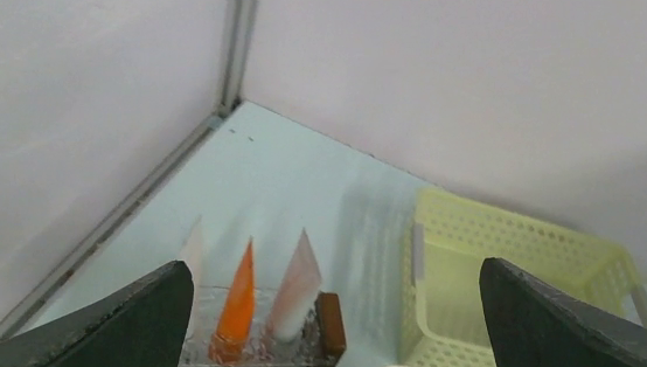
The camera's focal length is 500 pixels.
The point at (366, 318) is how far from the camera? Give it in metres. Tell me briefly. The depth of the point at (366, 318) is 0.555 m.
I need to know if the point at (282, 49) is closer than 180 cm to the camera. yes
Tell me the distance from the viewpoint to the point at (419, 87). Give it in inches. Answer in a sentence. From the viewpoint of this photo, the point at (419, 87) is 27.3 in away.
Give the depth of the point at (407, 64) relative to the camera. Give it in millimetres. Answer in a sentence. The z-distance from the camera to the point at (407, 64) is 682 mm.
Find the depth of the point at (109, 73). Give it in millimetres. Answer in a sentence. The range from the camera to the point at (109, 73) is 504 mm.
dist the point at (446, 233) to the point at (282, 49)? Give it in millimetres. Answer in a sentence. The segment joining the point at (446, 233) and the point at (282, 49) has a length of 349 mm.
